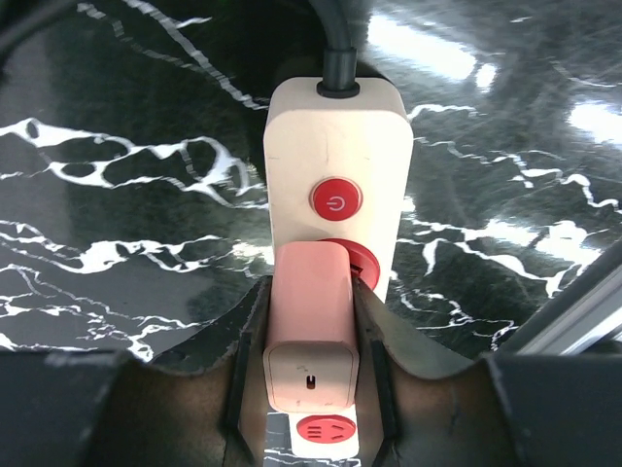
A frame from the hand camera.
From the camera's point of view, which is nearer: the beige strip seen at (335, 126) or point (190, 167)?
It's the beige strip seen at (335, 126).

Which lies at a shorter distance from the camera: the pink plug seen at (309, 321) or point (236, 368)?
Point (236, 368), by the look of it.

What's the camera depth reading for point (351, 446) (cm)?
Approximately 20.4 cm.

